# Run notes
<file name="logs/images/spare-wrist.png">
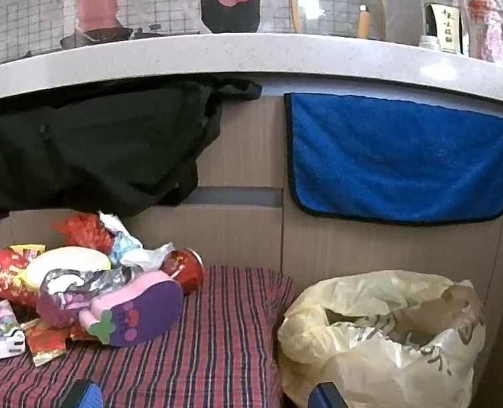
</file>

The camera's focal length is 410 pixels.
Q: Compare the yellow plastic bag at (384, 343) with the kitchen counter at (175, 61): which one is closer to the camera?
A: The yellow plastic bag.
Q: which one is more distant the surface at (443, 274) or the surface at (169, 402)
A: The surface at (443, 274).
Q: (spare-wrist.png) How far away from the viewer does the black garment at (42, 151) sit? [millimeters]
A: Approximately 537 millimeters.
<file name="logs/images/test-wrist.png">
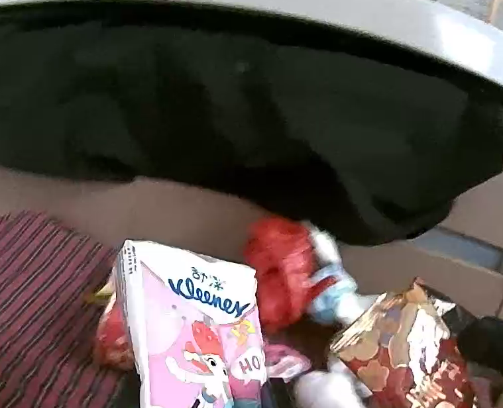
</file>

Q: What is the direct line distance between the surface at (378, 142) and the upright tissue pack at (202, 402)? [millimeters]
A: Approximately 301 millimeters.
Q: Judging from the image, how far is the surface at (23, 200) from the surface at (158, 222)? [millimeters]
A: Approximately 183 millimeters.
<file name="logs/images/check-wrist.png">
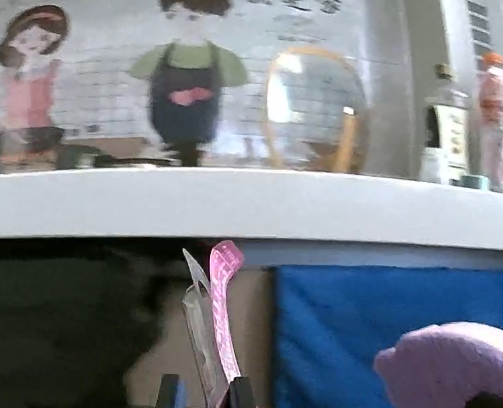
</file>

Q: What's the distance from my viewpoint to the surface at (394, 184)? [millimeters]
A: Approximately 328 millimeters.
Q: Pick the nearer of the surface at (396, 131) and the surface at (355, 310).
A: The surface at (355, 310).
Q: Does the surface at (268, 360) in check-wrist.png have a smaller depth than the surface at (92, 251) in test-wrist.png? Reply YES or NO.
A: YES.
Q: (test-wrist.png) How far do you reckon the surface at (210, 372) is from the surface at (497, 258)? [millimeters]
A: Approximately 412 millimeters.
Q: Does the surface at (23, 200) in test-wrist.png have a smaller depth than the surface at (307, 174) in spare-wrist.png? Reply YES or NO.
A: YES.
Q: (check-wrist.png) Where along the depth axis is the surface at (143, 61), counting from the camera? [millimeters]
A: Approximately 892 millimeters.
